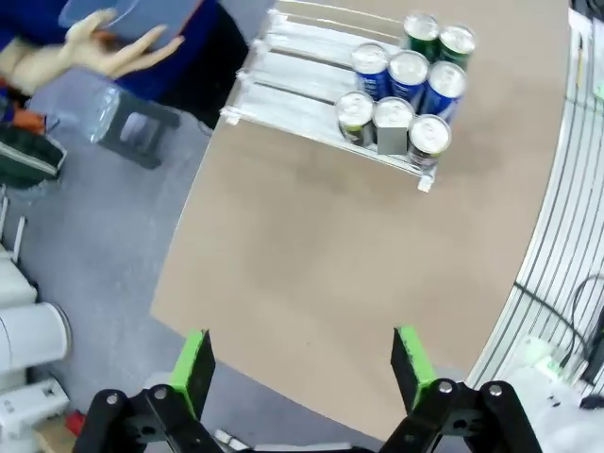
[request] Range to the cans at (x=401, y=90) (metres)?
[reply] Somewhere near 0.417 m.
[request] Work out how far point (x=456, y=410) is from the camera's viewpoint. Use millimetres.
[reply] 87 mm or so.
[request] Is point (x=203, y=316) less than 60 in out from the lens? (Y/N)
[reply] Y
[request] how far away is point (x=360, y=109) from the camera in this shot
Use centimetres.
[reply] Depth: 42.3 cm.
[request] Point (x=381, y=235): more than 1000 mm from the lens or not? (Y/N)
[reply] N
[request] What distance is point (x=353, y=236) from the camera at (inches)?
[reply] I'd say 21.4 in.
